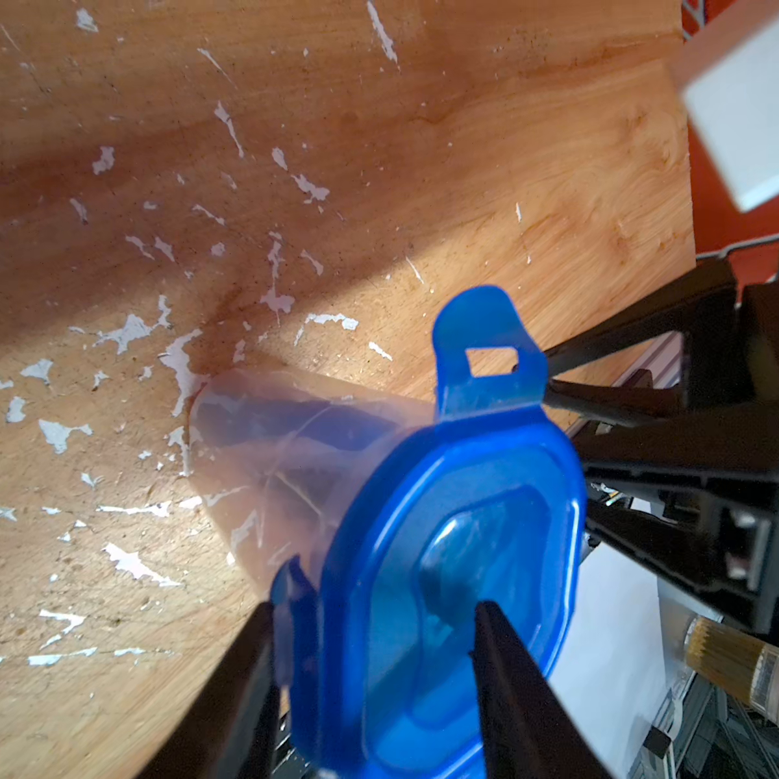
### What lateral correction lines the TCP up with the lid at pixel (461, 526)?
right: 18 millimeters

### What's the z-distance of the lid at pixel (461, 526) from the camera?
around 96 millimeters

